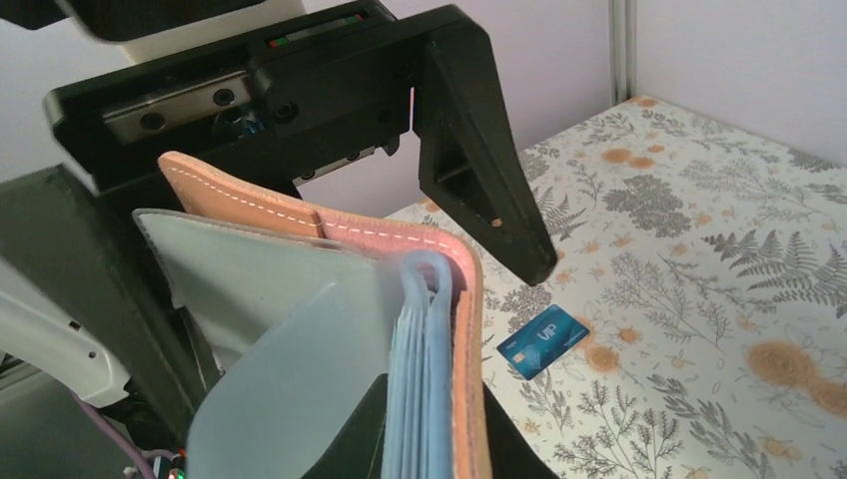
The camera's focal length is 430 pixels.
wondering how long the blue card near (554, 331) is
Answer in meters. 0.083 meters
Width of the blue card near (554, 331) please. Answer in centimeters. 4.9 centimeters
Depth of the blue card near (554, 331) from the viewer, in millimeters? 457 millimeters
